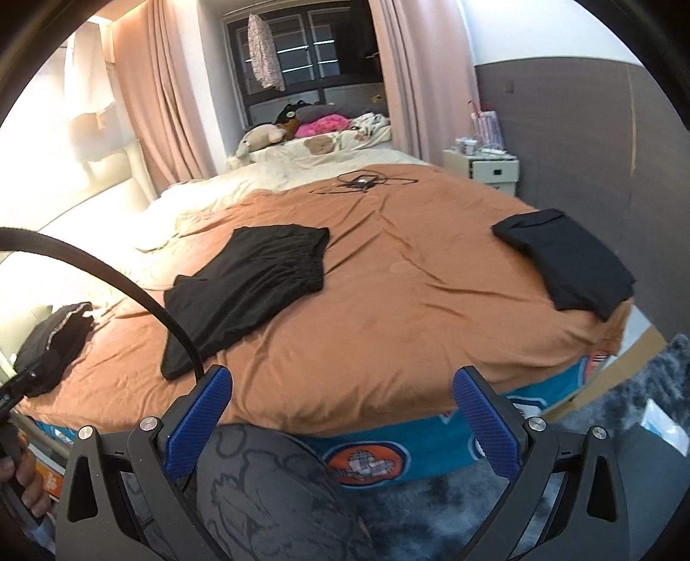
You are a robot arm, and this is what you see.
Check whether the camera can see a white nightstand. yes
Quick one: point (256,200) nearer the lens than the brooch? I don't see any brooch in this image.
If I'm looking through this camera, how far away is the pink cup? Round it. No pink cup in view, so I can't say.
